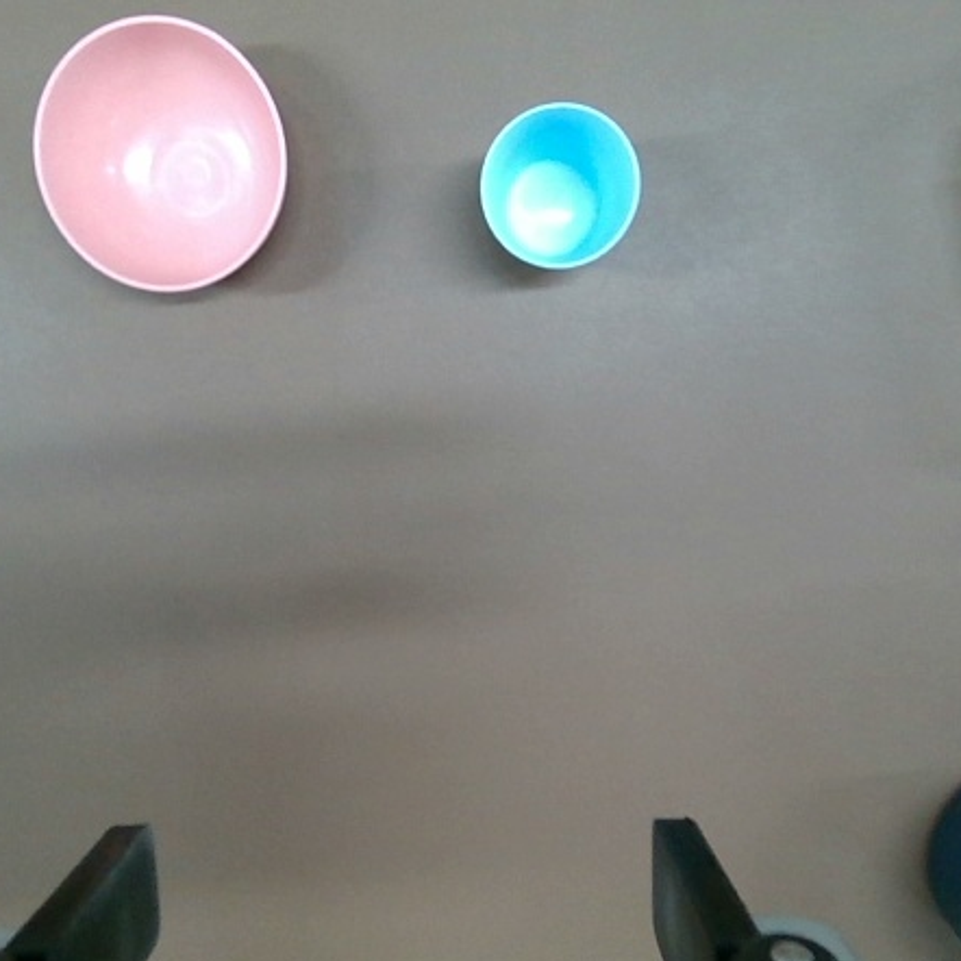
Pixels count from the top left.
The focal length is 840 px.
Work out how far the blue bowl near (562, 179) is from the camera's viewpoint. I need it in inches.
18.8 inches
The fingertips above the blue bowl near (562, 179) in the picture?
no
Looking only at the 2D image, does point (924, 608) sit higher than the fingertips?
yes
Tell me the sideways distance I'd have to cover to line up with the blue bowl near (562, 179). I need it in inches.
2.7 inches right
